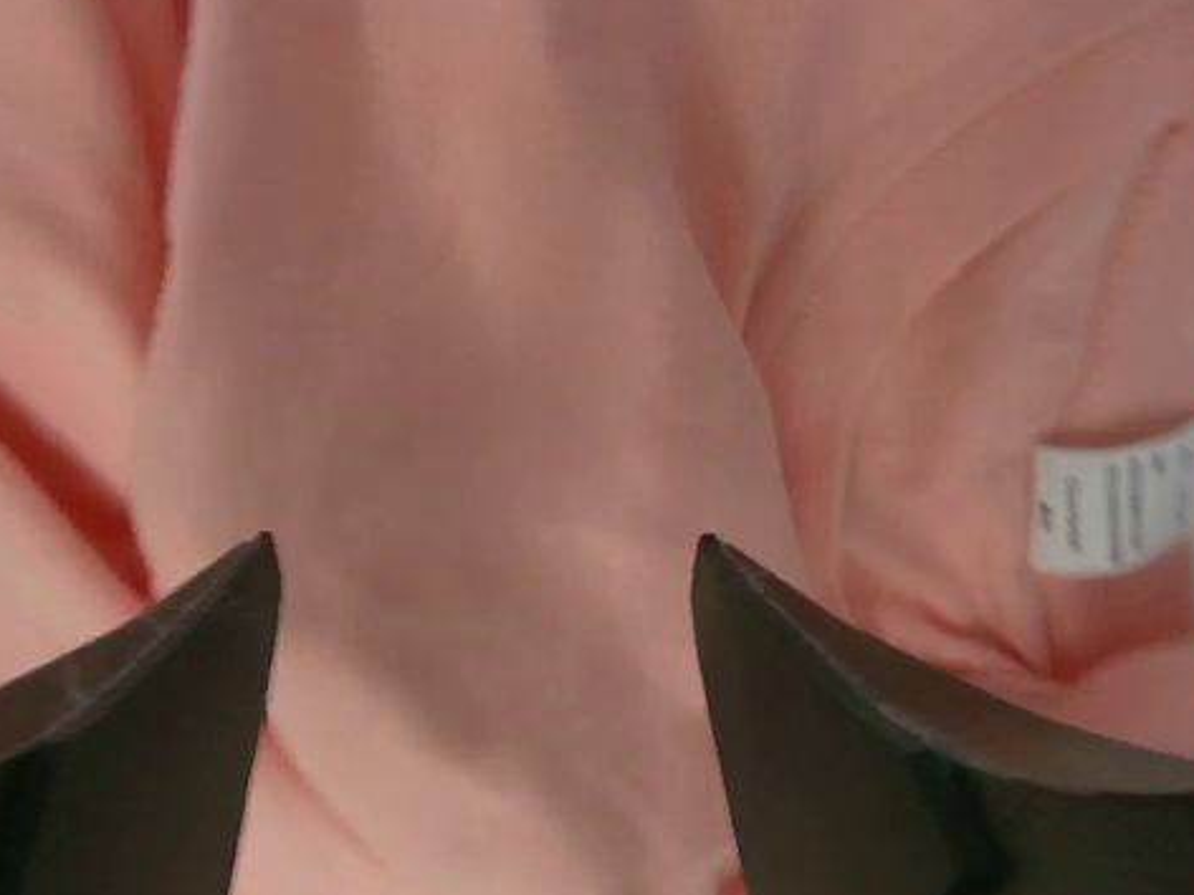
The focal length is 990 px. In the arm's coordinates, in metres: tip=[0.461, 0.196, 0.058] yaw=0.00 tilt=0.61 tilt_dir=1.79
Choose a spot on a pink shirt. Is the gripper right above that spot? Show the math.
Pink shirt: at (492, 213)
Where the gripper would land: (526, 465)
Offset right in the image: about -0.006 m
Offset up in the image: about 0.049 m
Image right, in the arm's axes = (cos(yaw), sin(yaw)) = (cos(0.00), sin(0.00)) = (1.000, 0.000)
Image up, in the arm's axes = (-sin(yaw), cos(yaw)) = (0.000, 1.000)
Move = offset right * image right + offset up * image up = -0.006 * (1.000, 0.000) + 0.049 * (0.000, 1.000) = (-0.006, 0.049) m
Target = tip + move = (0.461, 0.196) + (-0.006, 0.049) = (0.455, 0.245) m
Length of the move = sqrt((-0.006)^2 + 0.049^2) = 0.049 m
Lined up (within 0.02 m)? 0.049 >= 0.02, so no
